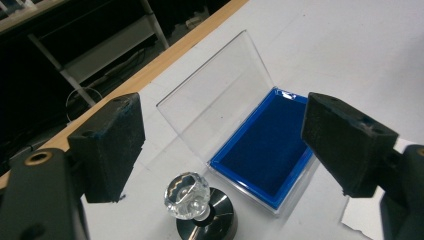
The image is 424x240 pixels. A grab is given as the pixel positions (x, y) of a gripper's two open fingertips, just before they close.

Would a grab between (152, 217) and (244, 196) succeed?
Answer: Yes

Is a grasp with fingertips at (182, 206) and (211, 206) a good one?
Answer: No

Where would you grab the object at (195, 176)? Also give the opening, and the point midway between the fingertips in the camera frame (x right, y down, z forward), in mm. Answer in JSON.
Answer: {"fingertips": [[169, 233], [222, 182]], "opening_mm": 56, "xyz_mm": [-12, 70, 175]}

